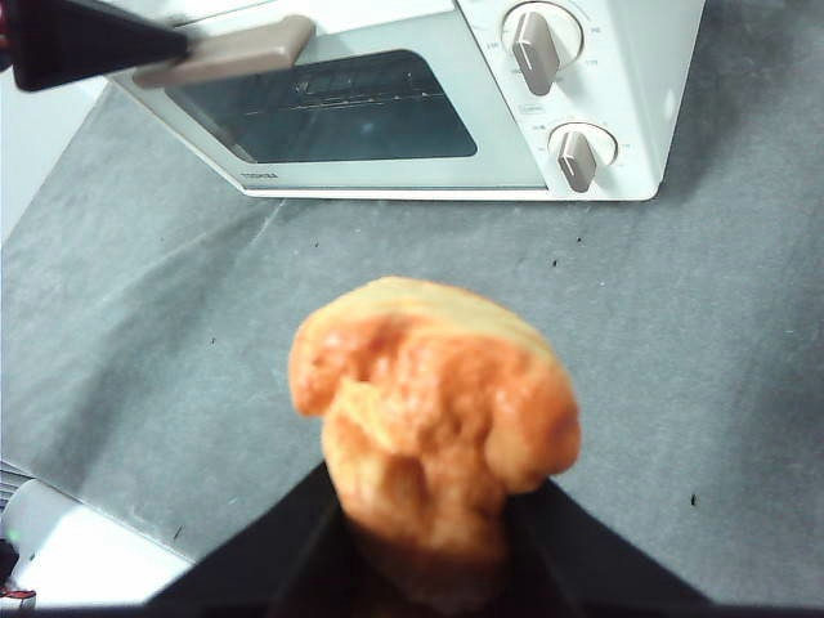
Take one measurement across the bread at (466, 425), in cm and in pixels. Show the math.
Physical size ~ 4.0 cm
Edges: (334, 486), (569, 378)
Apparent size = sqrt((569 - 334)**2 + (486 - 378)**2) = 259 px
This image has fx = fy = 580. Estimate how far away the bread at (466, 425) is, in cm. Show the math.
Depth = focal length * physical size / apparent size = 580 * 4.0 / 259 = 9.0 cm
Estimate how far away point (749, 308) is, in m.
0.315
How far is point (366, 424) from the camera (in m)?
0.087
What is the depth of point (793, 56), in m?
0.368
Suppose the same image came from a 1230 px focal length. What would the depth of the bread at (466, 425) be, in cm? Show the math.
Depth = focal length * physical size / apparent size = 1230 * 4.0 / 259 = 19.0 cm
